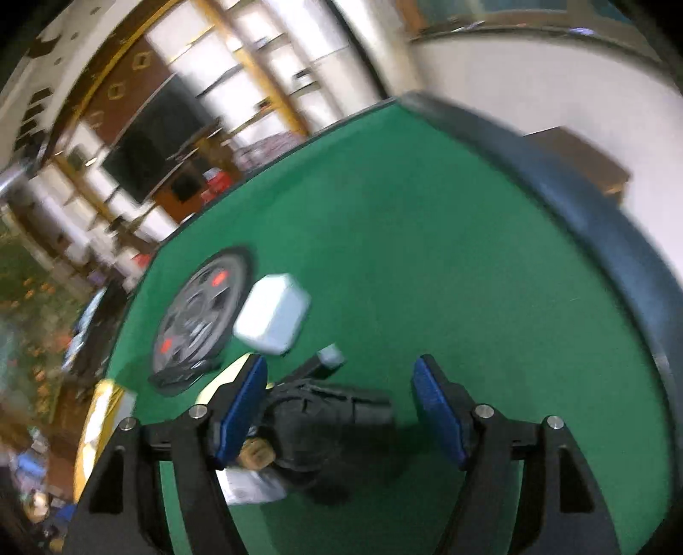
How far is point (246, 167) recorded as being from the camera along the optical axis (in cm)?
148.2

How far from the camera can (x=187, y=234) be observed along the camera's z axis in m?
0.588

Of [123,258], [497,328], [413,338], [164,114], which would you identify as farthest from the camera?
[123,258]

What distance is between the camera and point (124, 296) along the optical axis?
1.475m

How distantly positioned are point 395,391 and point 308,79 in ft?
6.950

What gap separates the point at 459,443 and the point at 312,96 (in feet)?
7.313

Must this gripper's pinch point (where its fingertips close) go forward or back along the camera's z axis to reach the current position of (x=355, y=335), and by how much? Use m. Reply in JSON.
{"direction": "forward", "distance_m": 0.047}

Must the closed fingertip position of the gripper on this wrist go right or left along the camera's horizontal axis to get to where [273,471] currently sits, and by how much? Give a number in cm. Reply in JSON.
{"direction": "left", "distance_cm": 3.3}

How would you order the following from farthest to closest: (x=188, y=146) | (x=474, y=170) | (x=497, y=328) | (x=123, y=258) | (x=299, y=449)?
(x=123, y=258) → (x=188, y=146) → (x=474, y=170) → (x=497, y=328) → (x=299, y=449)

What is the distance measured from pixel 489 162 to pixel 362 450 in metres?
0.272

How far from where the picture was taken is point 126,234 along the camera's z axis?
110.4 cm

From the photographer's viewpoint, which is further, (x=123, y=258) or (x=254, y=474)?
(x=123, y=258)

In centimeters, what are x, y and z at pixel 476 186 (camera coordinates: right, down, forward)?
(12.4, -9.3, 20.3)

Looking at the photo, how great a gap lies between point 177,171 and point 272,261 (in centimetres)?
235.6

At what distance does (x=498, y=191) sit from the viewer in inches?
7.33

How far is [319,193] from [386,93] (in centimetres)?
159.2

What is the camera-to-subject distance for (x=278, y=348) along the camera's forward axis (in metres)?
0.185

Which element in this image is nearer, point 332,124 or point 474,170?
point 474,170

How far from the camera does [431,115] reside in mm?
328

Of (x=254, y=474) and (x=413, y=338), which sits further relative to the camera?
(x=413, y=338)

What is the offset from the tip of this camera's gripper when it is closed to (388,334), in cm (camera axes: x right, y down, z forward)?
(3.0, -0.7, 3.5)

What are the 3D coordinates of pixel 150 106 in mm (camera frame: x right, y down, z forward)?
(-1543, -1480, 1318)

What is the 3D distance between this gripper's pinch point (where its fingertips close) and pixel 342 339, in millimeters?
50

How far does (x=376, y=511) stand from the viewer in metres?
0.099

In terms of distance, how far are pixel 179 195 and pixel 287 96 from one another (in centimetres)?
136.8

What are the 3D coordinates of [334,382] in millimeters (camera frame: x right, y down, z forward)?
(-4, 60, 161)

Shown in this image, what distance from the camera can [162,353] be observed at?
29.9 centimetres
